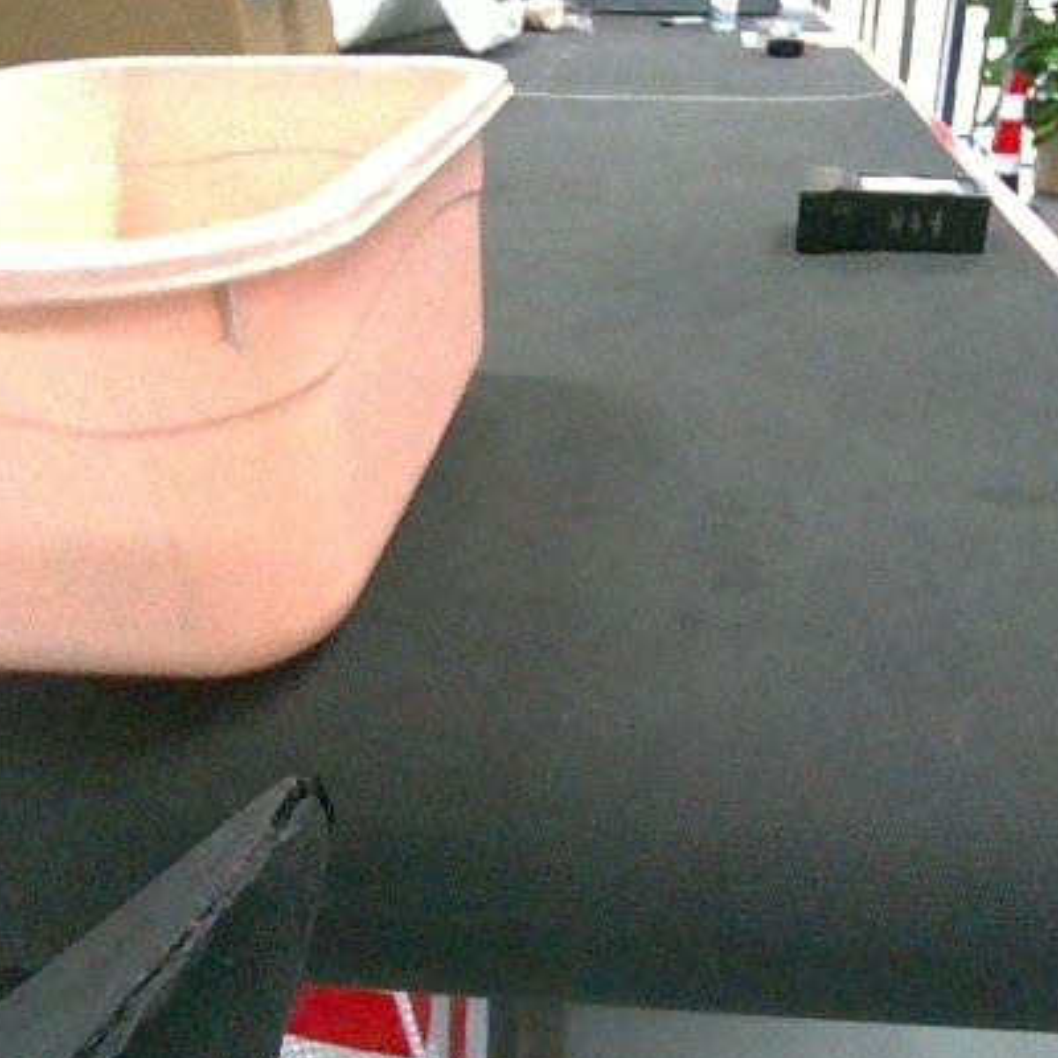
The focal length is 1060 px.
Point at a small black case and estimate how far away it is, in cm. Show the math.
Position in the image: (892, 215)
Edges: (797, 209), (990, 212)
Span in the image = sqrt((990 - 797)^2 + (212 - 209)^2) = 193 px
Physical span ≈ 14.3 cm
Depth = focal length * physical span / span in the image = 1060 * 14.3 / 193 = 78.5 cm
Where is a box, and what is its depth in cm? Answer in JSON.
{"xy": [107, 361], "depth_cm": 25.2}
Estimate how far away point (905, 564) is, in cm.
40.5
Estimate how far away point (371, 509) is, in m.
0.354
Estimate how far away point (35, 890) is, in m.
0.296
